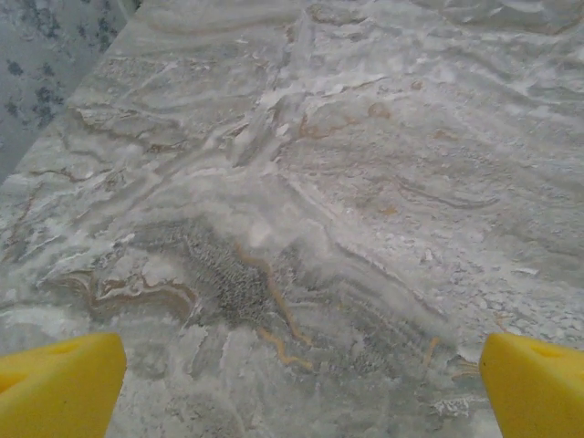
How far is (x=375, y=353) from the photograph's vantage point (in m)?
0.146

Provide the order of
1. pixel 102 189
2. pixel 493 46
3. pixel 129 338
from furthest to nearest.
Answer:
pixel 493 46 → pixel 102 189 → pixel 129 338

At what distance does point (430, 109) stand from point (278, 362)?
0.559ft

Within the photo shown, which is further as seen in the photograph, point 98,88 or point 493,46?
point 98,88

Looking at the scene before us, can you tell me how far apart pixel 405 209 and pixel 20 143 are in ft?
1.030

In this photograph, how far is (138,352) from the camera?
15.9 centimetres

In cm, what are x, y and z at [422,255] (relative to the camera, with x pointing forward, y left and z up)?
(16.7, -5.9, -1.7)

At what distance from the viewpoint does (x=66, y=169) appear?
231 mm

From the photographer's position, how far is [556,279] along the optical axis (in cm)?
15.3

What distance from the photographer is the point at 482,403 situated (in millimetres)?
131

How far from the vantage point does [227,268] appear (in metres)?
0.176

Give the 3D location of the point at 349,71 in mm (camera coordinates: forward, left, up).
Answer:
(248, -37, 103)

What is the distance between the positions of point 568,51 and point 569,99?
0.048 meters

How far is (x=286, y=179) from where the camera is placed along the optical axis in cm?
20.2

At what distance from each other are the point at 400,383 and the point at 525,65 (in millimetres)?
216

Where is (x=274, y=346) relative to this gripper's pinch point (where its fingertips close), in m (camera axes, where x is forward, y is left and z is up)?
(0.060, 0.011, -0.019)

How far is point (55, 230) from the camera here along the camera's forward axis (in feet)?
0.668

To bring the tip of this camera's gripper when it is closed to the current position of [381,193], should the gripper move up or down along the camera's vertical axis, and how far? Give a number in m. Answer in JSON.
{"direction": "up", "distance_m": 0.048}

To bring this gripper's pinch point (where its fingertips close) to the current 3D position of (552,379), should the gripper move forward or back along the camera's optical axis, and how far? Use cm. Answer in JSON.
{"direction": "back", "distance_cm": 2.5}

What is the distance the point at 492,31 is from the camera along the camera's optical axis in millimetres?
253

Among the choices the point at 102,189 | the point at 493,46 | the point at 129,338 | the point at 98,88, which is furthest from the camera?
the point at 98,88

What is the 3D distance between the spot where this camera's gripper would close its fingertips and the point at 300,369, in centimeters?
6.0

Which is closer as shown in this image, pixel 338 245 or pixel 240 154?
pixel 338 245

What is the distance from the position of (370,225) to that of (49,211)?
0.618 feet

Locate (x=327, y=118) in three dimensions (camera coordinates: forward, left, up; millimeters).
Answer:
(225, -19, 64)

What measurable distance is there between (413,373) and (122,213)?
0.563 feet

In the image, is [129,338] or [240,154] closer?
[129,338]
